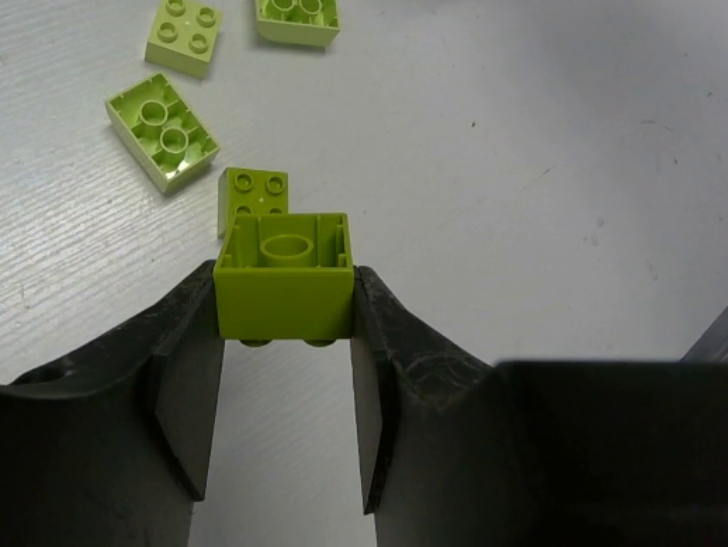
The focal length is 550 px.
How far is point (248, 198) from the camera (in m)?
0.27
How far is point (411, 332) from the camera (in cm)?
9.5
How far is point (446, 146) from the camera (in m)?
0.34
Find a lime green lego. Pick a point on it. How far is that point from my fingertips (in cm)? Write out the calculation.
Where the fingertips would meet: at (288, 277), depth: about 14.9 cm
Lime green lego: at (158, 125), depth: about 25.9 cm
Forward = object depth - fingertip depth = 25.9 - 14.9 = 11.0 cm
Right of the fingertips: about -6.5 cm
Down from the fingertips: about -5.8 cm
Total distance = sqrt(forward^2 + right^2 + down^2) = sqrt(11.0^2 + (-6.5)^2 + (-5.8)^2) = 14.0 cm
